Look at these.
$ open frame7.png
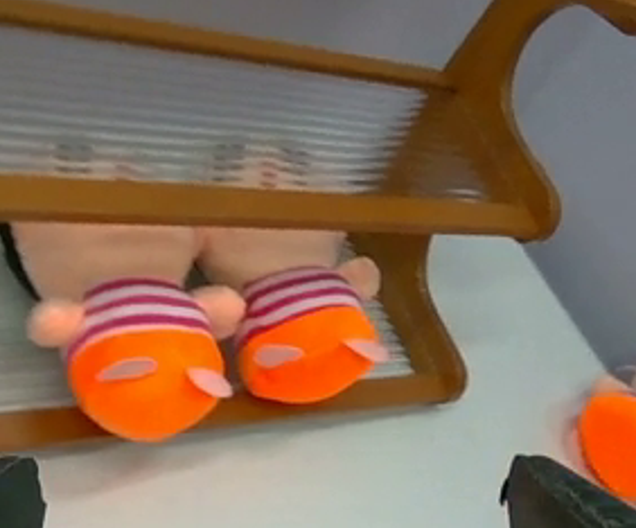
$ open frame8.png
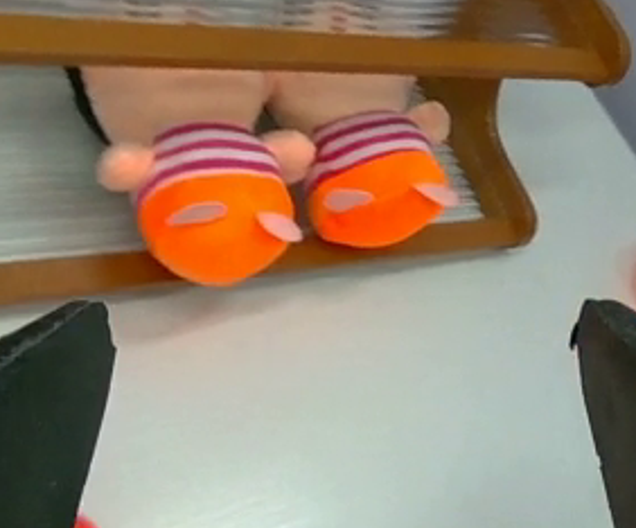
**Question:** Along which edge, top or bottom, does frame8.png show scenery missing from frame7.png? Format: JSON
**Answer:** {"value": "bottom"}

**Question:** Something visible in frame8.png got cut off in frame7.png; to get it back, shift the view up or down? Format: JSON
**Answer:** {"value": "down"}

